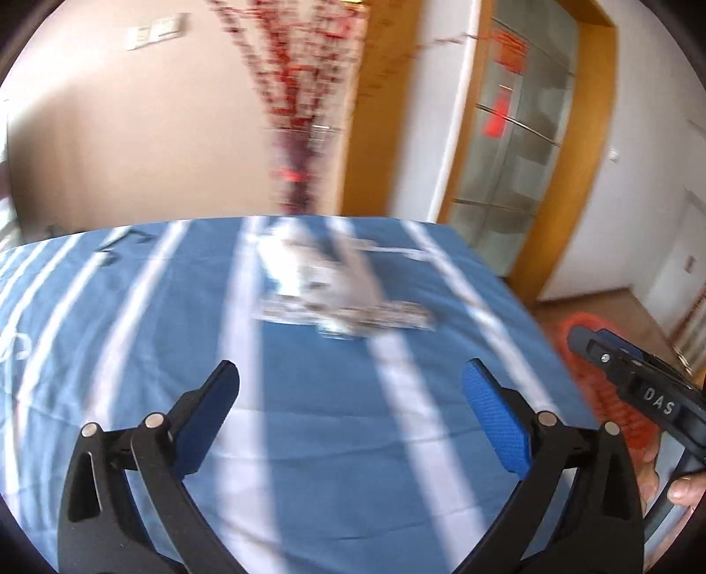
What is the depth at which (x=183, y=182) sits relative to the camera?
0.659 meters

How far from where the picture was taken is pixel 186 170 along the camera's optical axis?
2.099 ft

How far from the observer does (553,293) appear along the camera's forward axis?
1.535 metres

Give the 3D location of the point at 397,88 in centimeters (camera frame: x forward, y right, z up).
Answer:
(60.4, 13.0, 56.6)

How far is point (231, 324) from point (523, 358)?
0.298 metres

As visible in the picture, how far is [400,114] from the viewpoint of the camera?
0.661m

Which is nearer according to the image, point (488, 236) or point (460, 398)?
point (460, 398)

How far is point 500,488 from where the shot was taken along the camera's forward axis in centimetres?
13.7

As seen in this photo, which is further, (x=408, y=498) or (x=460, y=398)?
(x=460, y=398)

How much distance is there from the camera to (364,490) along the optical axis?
13.7cm

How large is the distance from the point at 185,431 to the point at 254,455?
4.30 inches

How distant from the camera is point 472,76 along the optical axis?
0.597m

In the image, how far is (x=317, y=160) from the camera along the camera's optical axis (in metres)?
0.440

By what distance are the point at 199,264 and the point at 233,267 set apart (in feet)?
0.152

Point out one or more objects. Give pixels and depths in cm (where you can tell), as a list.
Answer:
- blue striped tablecloth (132,335): 19.4 cm
- basket (605,402)

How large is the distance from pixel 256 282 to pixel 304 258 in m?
0.061

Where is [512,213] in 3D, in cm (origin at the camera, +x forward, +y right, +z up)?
(137.5, 96.0, 45.1)

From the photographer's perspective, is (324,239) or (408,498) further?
(324,239)
